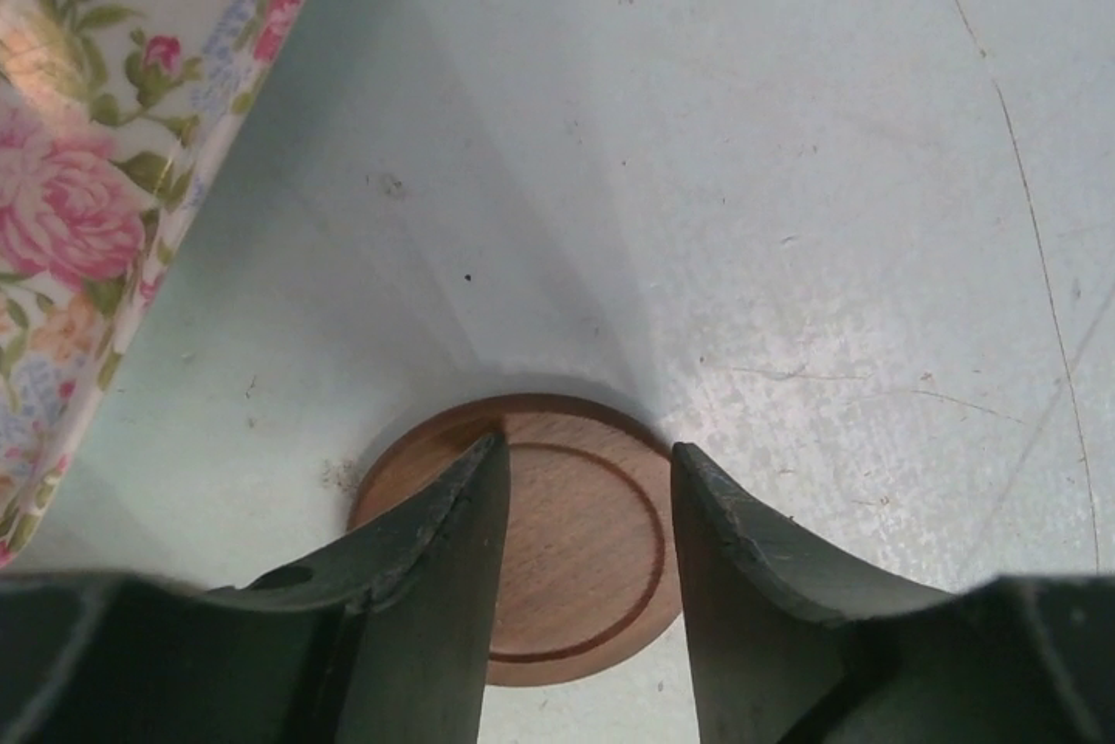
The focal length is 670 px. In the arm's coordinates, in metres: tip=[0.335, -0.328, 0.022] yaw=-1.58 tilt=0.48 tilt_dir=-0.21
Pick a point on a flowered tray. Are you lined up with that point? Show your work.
Flowered tray: at (93, 93)
Spot straight below the gripper: (579, 435)
Gap right in the image ≈ -0.086 m
Gap up in the image ≈ 0.074 m
Image right, in the arm's axes = (cos(yaw), sin(yaw)) = (cos(-1.58), sin(-1.58)) = (-0.009, -1.000)
Image up, in the arm's axes = (-sin(yaw), cos(yaw)) = (1.000, -0.009)
Move = gap right · image right + gap up · image up = -0.086 · (-0.009, -1.000) + 0.074 · (1.000, -0.009) = (0.075, 0.085) m
New position = tip + move = (0.335, -0.328) + (0.075, 0.085) = (0.410, -0.243) m
Distance to move = √(0.075² + 0.085²) = 0.113 m
Lined up (within 0.02 m)? 0.113 ≥ 0.02, so no
